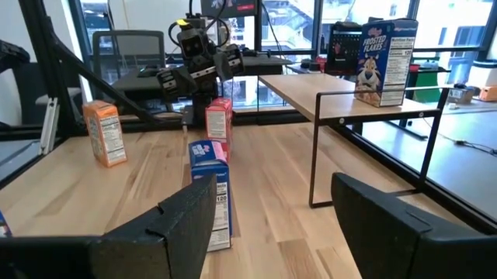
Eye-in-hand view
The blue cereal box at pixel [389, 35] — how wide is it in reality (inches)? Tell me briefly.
Roughly 3.2 inches.
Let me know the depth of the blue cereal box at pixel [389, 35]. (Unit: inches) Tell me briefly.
13.7 inches, roughly.
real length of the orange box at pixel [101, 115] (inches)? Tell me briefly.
5.4 inches end to end.
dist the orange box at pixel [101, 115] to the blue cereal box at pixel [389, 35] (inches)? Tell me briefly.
Estimated: 20.1 inches.
